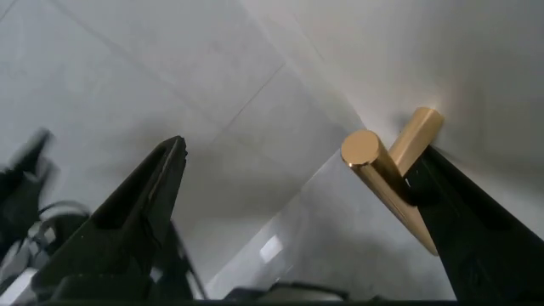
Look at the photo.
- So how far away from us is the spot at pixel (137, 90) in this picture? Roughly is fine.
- 49cm.
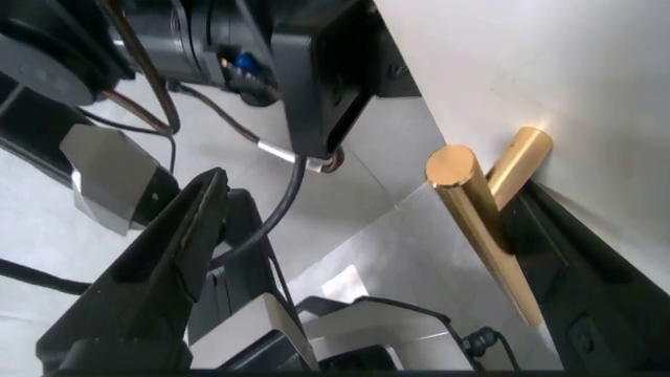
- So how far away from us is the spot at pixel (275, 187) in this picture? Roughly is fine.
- 75cm.
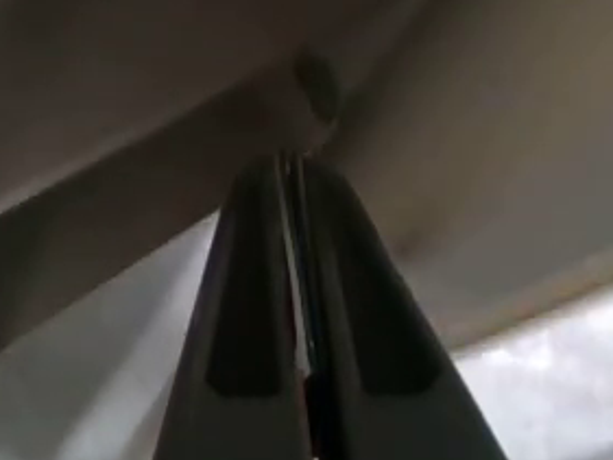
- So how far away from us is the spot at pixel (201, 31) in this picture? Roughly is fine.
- 42cm.
